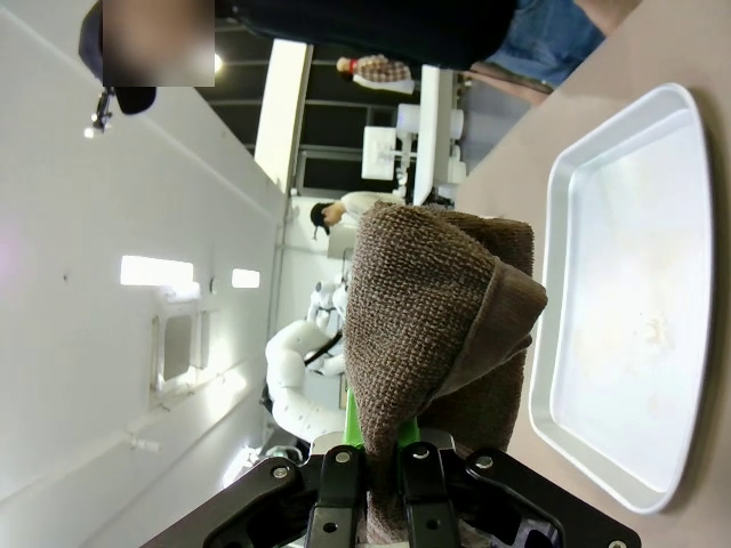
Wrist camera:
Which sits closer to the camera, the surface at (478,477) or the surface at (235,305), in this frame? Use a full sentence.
When the surface at (478,477) and the surface at (235,305) are compared by distance to the camera, the closer is the surface at (478,477).
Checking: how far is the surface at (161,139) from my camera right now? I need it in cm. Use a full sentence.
The distance between the lens and the surface at (161,139) is 263 centimeters.
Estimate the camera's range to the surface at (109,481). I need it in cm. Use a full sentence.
The estimated depth of the surface at (109,481) from the camera is 206 centimeters.
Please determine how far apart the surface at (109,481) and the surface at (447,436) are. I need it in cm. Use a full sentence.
The distance from the surface at (109,481) to the surface at (447,436) is 282 centimeters.
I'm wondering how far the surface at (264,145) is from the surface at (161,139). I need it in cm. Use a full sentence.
The segment joining the surface at (161,139) and the surface at (264,145) has a length of 287 centimeters.
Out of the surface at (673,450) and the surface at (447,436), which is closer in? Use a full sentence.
Of the surface at (673,450) and the surface at (447,436), the shallower in depth is the surface at (447,436).
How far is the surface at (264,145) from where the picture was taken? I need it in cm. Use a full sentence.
By my estimate, the surface at (264,145) is 537 centimeters from the camera.
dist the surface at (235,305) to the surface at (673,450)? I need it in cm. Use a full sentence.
The 3D distance between the surface at (235,305) and the surface at (673,450) comes to 443 centimeters.
